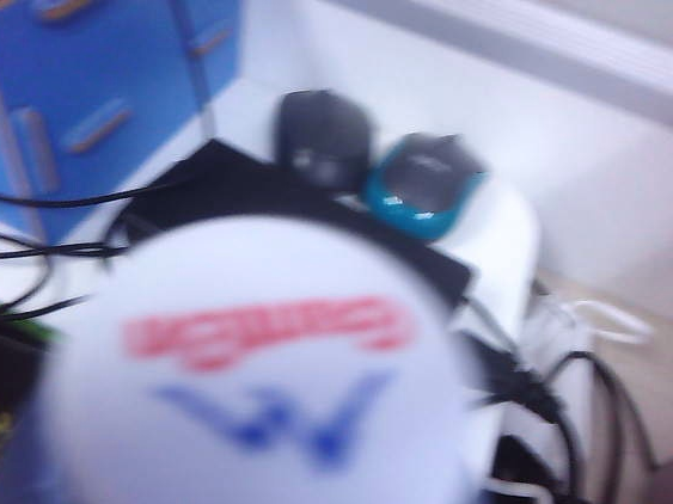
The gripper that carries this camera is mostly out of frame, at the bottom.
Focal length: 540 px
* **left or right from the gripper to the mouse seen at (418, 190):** right
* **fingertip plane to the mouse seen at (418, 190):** 21.7 centimetres
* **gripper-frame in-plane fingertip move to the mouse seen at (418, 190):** 7.0 centimetres right, 2.8 centimetres down
